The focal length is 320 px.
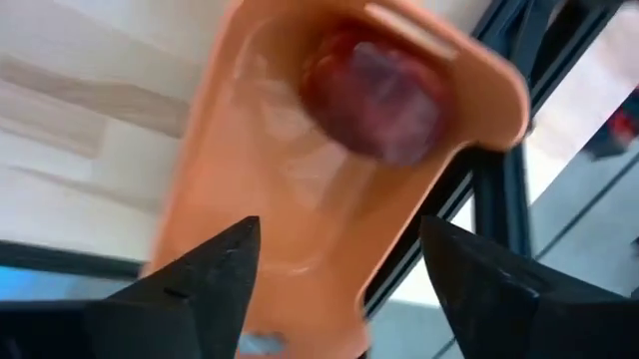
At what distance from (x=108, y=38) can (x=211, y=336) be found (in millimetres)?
163

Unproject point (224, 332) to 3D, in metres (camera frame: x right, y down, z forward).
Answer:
(-0.022, 0.036, 0.076)

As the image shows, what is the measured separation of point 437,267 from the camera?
0.10 meters

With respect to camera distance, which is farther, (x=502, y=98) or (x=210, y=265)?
(x=502, y=98)

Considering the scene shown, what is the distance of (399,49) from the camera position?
13.9cm

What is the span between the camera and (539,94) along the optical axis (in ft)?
0.77

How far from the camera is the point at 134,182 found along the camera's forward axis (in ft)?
0.67

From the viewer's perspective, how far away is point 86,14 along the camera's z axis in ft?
0.51

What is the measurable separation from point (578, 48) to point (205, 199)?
0.907ft

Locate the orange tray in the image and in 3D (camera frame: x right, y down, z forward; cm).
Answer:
(290, 179), at (-1.9, 0.0, 22.6)

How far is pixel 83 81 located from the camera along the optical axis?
0.17 meters

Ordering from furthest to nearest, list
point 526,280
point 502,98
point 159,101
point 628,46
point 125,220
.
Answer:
point 628,46
point 125,220
point 159,101
point 502,98
point 526,280

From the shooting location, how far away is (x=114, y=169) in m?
0.20

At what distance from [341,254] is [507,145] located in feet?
0.46

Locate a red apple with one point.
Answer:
(379,90)

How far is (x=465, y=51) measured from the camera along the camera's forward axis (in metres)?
0.13

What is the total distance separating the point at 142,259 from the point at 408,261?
206mm

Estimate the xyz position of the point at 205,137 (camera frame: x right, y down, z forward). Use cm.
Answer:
(-6.7, -2.5, 19.4)

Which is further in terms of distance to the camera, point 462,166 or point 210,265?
point 462,166
